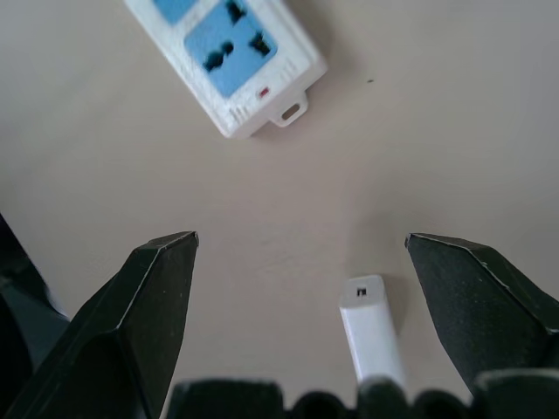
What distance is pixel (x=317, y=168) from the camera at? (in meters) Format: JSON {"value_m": 0.191}
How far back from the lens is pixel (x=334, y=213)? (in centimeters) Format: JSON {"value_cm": 19.4}
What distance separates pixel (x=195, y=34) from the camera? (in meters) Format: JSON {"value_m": 0.162}
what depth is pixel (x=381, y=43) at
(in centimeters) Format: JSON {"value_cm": 17.0}
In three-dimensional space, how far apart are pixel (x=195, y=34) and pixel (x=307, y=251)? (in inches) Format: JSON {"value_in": 5.1}
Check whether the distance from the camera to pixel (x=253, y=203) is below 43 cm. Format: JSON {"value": true}
